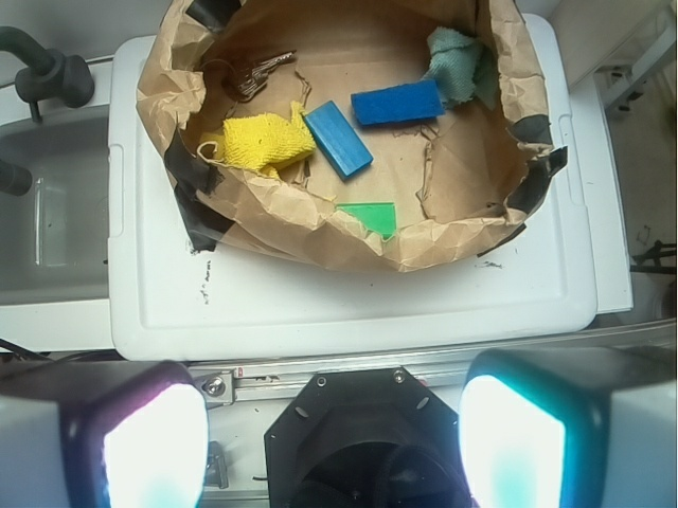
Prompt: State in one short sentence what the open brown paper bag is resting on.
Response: The paper bag is resting on a white plastic lid.

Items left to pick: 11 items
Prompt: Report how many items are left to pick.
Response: There are 11 items left to pick.

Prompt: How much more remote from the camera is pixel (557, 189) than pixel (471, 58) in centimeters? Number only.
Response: 4.6

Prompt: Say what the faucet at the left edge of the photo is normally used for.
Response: Running water into a sink

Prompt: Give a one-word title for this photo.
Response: Clutter

